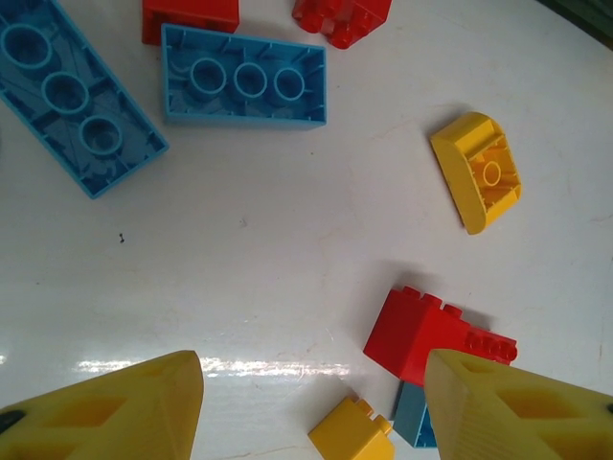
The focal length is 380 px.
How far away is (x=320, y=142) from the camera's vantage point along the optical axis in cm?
18.3

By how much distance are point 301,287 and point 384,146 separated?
8.6 cm

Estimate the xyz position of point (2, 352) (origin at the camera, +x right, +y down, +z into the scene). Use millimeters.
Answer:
(-112, 45, 138)

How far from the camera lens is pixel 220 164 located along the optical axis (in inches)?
6.47

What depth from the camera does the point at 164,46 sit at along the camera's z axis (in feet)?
0.42

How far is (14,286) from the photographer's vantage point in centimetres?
13.7

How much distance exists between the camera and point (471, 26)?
0.22 m

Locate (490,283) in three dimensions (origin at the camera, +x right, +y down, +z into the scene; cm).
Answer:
(11.8, 3.4, 24.1)

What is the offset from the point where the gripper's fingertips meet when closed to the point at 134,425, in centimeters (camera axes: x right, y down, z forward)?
(-3.0, -0.2, -3.2)

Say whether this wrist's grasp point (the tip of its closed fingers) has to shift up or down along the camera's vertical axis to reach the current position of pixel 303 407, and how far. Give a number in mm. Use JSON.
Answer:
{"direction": "down", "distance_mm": 56}

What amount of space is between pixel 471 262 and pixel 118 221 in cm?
19.7

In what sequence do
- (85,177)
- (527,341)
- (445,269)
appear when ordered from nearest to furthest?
(85,177)
(445,269)
(527,341)

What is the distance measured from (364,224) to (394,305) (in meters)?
0.05

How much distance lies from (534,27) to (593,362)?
25.6cm

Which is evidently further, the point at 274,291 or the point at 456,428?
the point at 274,291

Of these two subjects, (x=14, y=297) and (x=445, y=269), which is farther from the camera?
(x=445, y=269)

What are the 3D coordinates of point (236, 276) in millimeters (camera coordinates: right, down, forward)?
(-32, 21, 172)

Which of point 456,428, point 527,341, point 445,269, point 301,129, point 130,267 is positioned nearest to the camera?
point 456,428

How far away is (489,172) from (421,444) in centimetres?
15.1

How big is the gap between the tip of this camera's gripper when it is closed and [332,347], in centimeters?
10.7

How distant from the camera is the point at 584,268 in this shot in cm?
28.1

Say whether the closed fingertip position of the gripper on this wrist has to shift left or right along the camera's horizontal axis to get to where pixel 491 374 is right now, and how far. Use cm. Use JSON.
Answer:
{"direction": "right", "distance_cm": 3.6}

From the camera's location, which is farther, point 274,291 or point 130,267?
point 274,291

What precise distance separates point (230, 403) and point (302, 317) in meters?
0.05

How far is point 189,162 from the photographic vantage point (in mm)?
159

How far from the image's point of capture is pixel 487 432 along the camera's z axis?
0.207 ft

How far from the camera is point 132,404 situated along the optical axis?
0.07 meters
